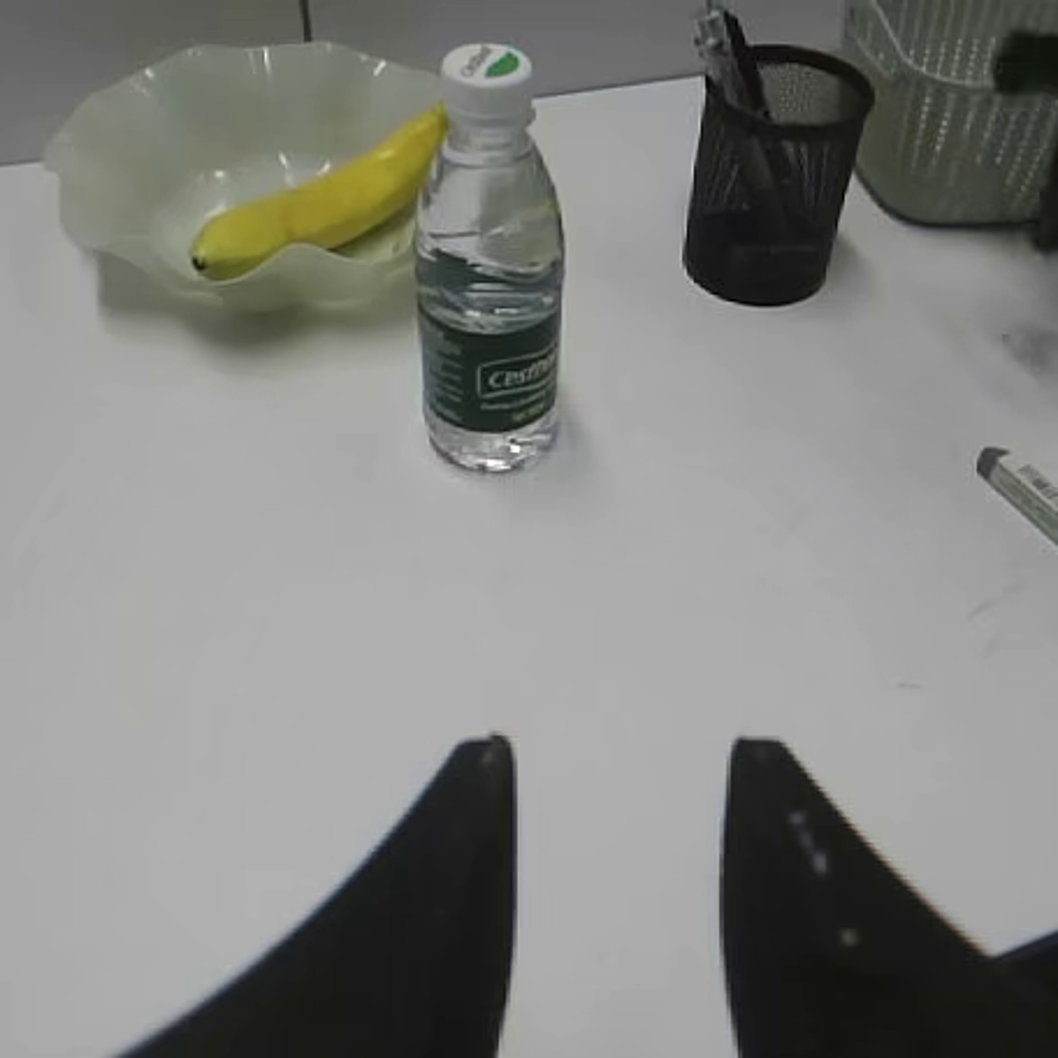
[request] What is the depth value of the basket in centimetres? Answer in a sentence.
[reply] The basket sits about 60.0 centimeters away.
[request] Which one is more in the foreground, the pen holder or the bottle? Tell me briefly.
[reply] The bottle, it seems.
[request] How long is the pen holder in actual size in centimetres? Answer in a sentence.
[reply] That's around 12.5 centimeters.
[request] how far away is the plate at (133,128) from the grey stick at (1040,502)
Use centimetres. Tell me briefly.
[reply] About 48.0 centimeters.
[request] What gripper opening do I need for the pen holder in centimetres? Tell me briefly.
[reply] Roughly 7.3 centimeters.
